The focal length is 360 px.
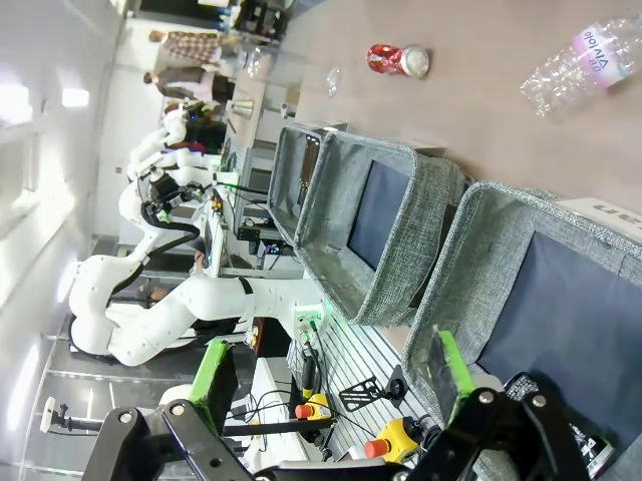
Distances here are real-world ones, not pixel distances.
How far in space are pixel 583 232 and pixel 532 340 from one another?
11.7 centimetres

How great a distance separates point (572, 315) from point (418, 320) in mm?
154

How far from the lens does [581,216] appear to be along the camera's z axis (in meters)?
0.211

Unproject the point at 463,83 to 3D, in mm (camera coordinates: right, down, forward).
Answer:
(189, -219, 425)

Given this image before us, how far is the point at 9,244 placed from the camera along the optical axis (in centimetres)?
224.5

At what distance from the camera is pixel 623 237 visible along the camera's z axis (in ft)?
0.583

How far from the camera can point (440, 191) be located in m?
0.386

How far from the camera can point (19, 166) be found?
230.4 cm

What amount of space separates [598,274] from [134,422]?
0.335 m

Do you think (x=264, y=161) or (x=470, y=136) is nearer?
(x=470, y=136)

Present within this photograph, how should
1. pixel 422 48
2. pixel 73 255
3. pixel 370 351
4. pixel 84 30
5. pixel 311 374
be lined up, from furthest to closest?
pixel 73 255 → pixel 84 30 → pixel 311 374 → pixel 370 351 → pixel 422 48

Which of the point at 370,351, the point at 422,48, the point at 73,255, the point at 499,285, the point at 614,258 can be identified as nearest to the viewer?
the point at 614,258

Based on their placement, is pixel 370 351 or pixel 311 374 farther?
pixel 311 374

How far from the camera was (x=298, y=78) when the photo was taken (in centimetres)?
77.5

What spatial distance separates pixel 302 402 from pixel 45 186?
3439mm

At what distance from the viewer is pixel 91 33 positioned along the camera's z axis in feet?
10.756

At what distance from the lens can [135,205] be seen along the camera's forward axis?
35.87 inches

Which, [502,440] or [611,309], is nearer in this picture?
[502,440]

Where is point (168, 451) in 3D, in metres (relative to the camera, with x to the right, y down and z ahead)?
(-0.046, 0.060, 0.090)

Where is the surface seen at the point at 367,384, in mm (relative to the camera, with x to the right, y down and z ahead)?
(96, 285, 725)

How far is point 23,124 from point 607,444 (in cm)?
369.6

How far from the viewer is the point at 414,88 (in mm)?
524

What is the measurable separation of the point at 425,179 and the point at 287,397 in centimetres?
98.6
